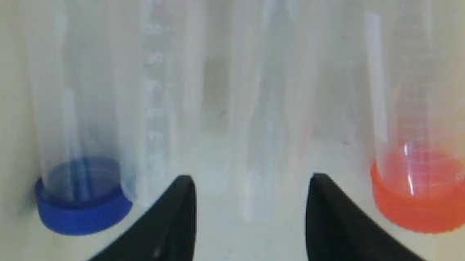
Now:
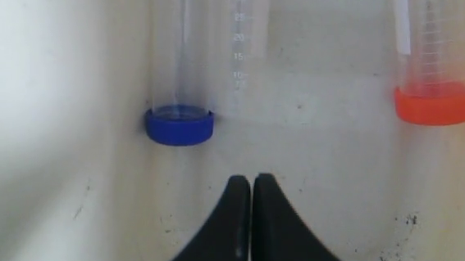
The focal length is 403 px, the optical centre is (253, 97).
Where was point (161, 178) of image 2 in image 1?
[72, 247]
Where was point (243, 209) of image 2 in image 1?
on the gripper
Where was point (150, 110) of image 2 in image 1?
[40, 180]
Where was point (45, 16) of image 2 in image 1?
out of view
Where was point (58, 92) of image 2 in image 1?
out of view
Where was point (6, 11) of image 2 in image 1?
out of view
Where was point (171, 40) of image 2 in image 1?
[60, 90]
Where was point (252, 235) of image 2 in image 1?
on the gripper
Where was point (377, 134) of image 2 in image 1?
hidden
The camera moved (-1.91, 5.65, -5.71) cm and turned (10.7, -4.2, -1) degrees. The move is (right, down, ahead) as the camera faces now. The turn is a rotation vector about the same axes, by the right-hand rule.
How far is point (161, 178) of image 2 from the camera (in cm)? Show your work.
Match in image 1: (72, 247)
Lens distortion: small
Without the rotation = (72, 247) rotated by (-10.7, 4.2, 1) degrees = (88, 330)
Disparity in y = 330 - 178 = 152 px
Pixels from centre = 330 - 97 = 233 px
Depth = (focal length * move down - pixels from centre * move ahead) / disparity = (403 * 5.65 - 233 * (-5.71)) / 152 = (2276.95 - (-1330.43)) / 152 = 3607.38 / 152 = 23.7 cm
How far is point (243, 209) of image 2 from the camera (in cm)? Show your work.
Match in image 1: it moves with the camera, so can't triangulate
Estimated depth: about 9.4 cm
